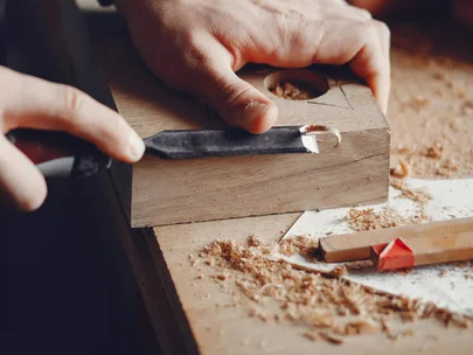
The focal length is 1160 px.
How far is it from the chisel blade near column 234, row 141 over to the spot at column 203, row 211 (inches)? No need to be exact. roughly 2 inches
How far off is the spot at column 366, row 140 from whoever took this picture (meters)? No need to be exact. roughly 0.67 meters
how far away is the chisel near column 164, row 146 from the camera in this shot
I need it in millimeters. roughly 652 millimeters
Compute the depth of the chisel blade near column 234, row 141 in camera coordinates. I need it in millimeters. roughly 660 millimeters
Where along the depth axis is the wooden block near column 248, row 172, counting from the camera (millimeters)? roughly 674 millimeters
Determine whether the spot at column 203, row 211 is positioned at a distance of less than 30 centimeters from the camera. no
